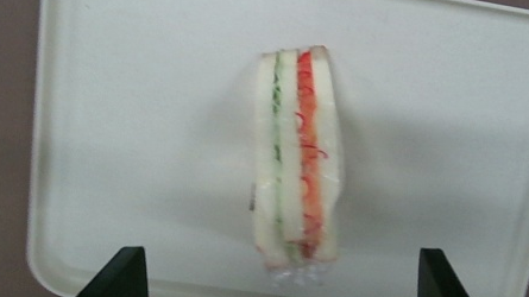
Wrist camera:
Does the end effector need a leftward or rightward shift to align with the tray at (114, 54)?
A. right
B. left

B.

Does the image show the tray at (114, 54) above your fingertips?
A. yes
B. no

A.

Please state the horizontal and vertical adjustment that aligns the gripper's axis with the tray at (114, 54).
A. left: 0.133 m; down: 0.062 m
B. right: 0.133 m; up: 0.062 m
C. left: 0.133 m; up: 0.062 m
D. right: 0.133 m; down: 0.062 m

C.

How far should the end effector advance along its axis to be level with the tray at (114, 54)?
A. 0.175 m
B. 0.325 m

A.

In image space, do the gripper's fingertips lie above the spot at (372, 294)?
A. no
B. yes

B.

